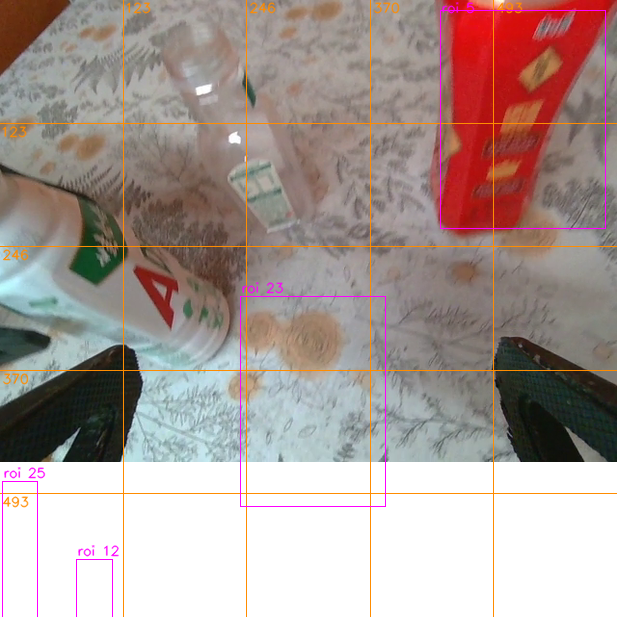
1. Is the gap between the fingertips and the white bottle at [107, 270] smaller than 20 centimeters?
Yes.
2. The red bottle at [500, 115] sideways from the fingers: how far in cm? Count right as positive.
8.7
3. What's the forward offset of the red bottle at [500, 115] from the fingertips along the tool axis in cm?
11.0
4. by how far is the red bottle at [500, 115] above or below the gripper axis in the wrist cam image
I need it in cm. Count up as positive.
4.3
